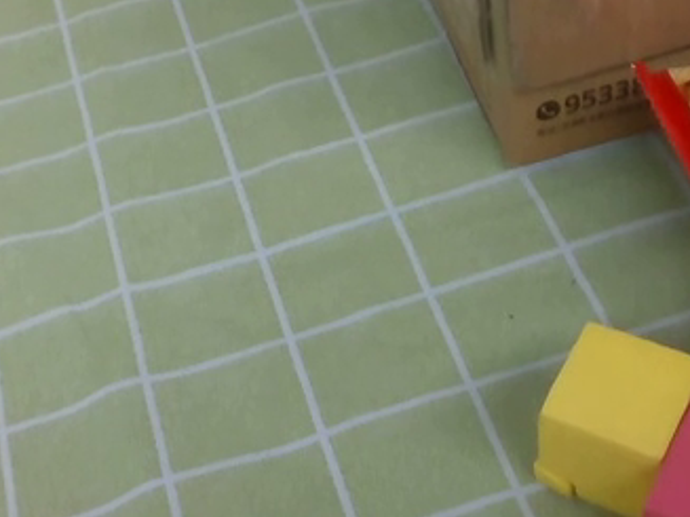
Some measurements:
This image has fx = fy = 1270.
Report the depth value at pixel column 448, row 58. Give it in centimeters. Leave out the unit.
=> 50.4
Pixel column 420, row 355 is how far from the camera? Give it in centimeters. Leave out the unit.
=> 41.0
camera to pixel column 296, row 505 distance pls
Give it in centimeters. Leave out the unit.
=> 38.0
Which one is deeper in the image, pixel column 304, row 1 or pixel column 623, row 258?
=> pixel column 304, row 1
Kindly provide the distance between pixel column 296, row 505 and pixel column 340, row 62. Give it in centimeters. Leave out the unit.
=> 20.1
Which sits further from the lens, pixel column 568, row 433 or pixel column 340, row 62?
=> pixel column 340, row 62
